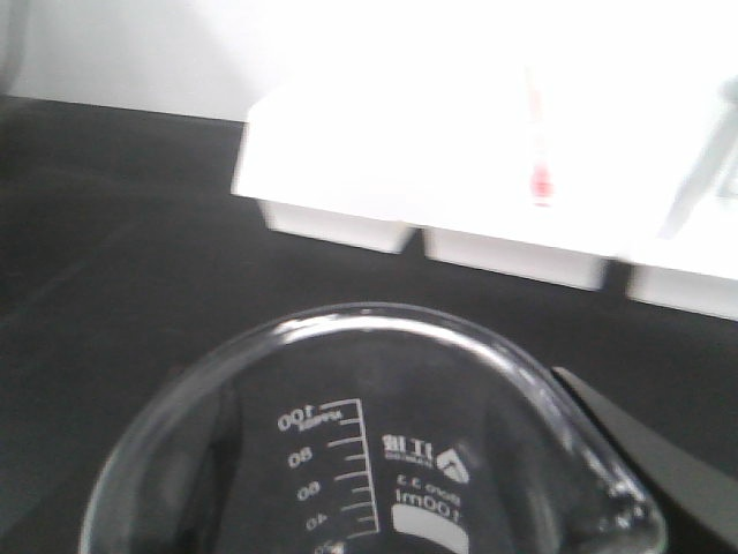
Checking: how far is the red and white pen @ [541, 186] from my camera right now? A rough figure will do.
About 50 centimeters.
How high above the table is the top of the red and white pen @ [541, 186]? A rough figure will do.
Its top is 9 centimeters up.
